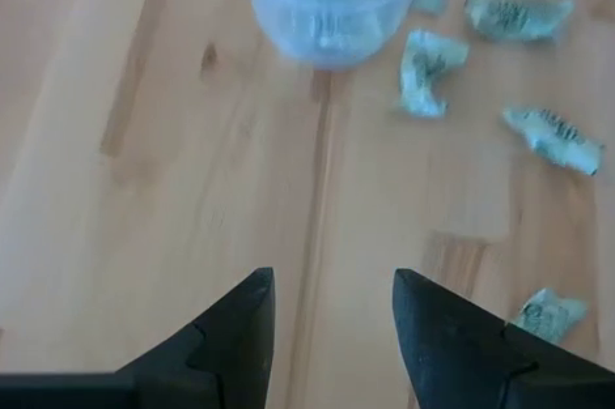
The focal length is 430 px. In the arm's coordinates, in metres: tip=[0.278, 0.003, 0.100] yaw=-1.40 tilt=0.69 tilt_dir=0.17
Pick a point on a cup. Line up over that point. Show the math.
Cup: pixel (327, 16)
Spot straight below the gripper: (319, 322)
Error right in the picture ≈ 0.003 m
Error up in the picture ≈ 0.124 m
Picture right, in the arm's axes = (cos(yaw), sin(yaw)) = (cos(-1.40), sin(-1.40)) = (0.170, -0.985)
Picture up, in the arm's axes = (-sin(yaw), cos(yaw)) = (0.985, 0.170)
Move = error right × picture right + error up × picture up = 0.003 × (0.170, -0.985) + 0.124 × (0.985, 0.170) = (0.123, 0.018) m
Target = tip + move = (0.278, 0.003) + (0.123, 0.018) = (0.401, 0.021) m
Length of the move = √(0.123² + 0.018²) = 0.124 m
Lined up before moving (within 0.02 m)? 0.124 ≥ 0.02, so no
